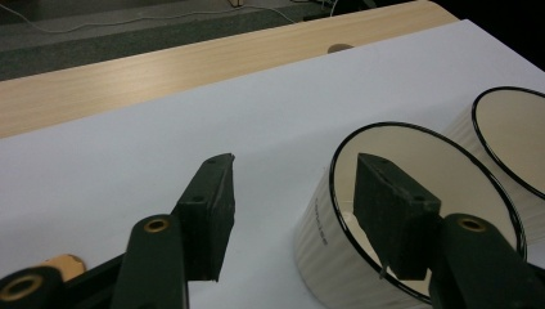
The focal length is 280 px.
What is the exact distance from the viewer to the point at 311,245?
15.3 centimetres

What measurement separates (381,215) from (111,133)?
0.231 metres

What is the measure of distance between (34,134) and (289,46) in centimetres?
28.7

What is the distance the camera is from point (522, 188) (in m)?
0.132

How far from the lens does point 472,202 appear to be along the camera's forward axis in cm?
14.0

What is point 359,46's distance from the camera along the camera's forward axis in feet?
1.136

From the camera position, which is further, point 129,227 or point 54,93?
point 54,93

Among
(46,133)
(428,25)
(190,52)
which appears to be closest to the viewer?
(46,133)

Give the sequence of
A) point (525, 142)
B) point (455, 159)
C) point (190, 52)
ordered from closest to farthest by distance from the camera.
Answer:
point (455, 159)
point (525, 142)
point (190, 52)

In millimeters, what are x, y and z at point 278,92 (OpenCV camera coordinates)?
(8, -64, 286)

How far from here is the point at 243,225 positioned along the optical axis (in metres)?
0.206

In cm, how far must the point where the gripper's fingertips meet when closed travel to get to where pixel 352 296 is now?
7.2

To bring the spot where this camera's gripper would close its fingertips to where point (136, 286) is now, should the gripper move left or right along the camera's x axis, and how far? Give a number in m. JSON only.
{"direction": "left", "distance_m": 0.035}

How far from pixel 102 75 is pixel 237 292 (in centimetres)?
26.5

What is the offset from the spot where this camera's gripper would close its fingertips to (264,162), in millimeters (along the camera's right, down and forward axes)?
(-16, 0, 125)

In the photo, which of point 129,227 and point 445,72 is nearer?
point 129,227

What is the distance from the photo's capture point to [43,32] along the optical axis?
1.273 metres

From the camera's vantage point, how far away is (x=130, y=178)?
0.216m

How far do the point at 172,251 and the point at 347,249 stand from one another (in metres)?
0.077

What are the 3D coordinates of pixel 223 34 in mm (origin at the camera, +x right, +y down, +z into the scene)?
(-244, -617, 1421)

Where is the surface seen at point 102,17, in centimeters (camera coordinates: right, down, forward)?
(-84.9, -69.1, 138.8)

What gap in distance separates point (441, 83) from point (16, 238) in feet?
1.387

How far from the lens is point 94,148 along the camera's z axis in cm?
22.7

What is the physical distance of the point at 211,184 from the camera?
0.262 feet

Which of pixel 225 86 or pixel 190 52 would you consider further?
pixel 190 52

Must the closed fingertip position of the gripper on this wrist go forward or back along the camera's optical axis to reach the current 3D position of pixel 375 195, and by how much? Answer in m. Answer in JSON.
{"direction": "back", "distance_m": 0.026}

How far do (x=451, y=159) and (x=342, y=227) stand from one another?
0.276 ft
